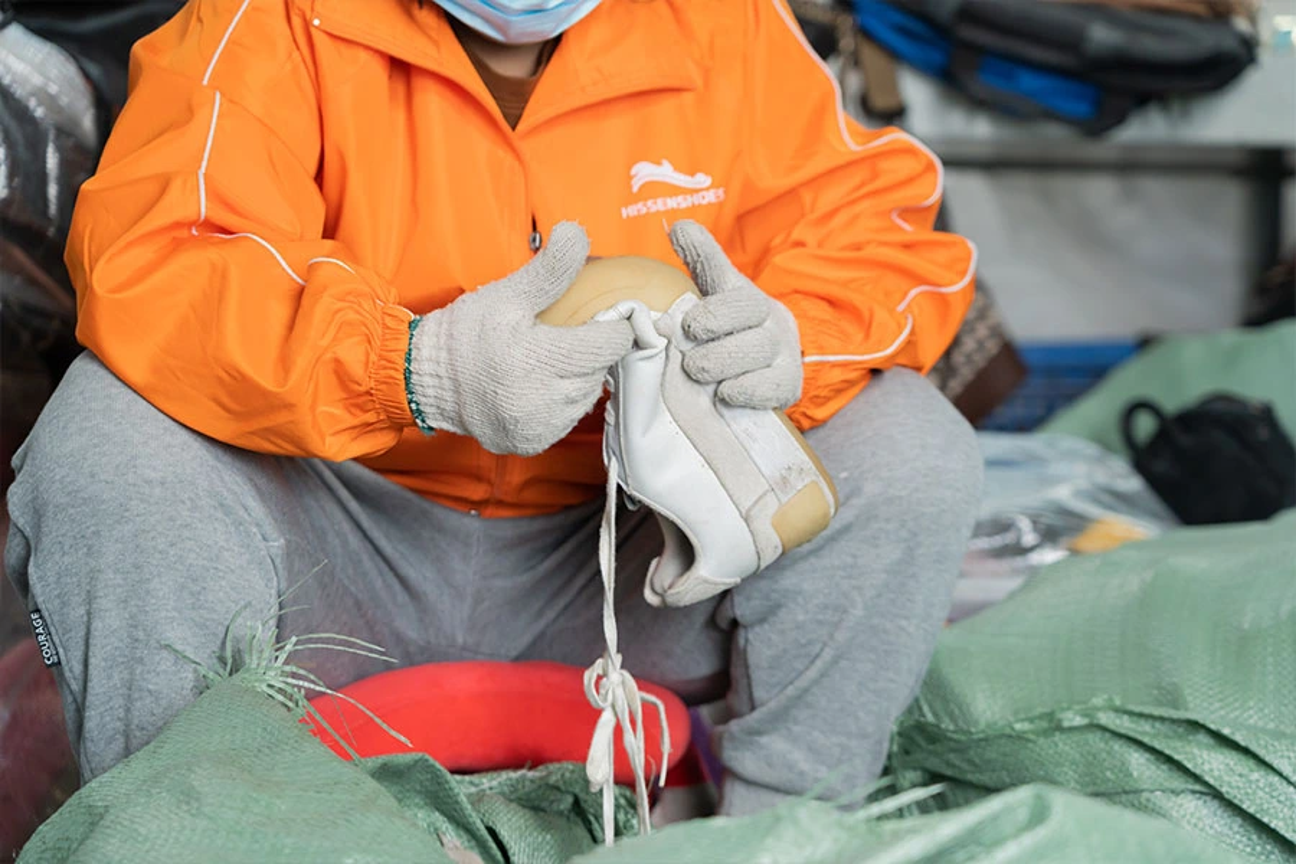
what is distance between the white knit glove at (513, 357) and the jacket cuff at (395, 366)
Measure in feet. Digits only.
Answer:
0.3
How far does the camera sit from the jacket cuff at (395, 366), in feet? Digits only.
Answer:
4.8
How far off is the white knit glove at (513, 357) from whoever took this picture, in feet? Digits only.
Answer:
4.7
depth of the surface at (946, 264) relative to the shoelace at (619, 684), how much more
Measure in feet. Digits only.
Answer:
0.8
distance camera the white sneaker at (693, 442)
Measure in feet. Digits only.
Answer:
4.9
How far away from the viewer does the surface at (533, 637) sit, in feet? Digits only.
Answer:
5.7
